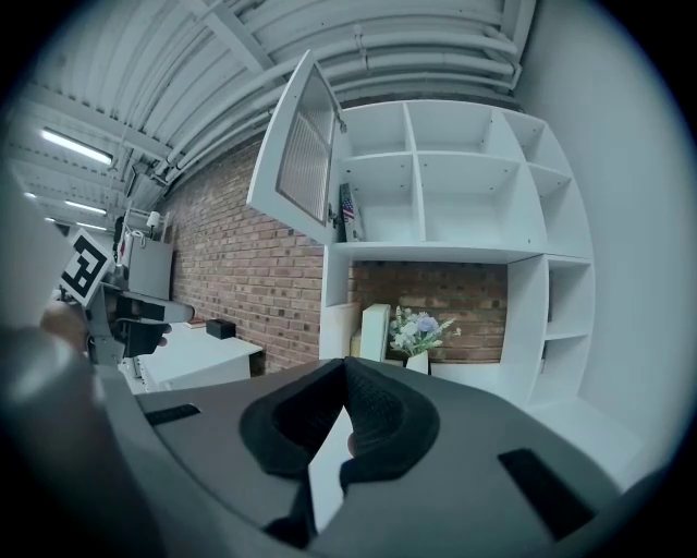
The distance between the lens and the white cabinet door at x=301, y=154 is thirty-two centimetres.
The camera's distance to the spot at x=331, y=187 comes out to fifty centimetres.
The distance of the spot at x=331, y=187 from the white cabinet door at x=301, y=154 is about eighteen centimetres.
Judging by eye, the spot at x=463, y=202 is sixty-one centimetres from the camera.
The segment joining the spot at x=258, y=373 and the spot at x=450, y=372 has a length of one hundred ten centimetres.
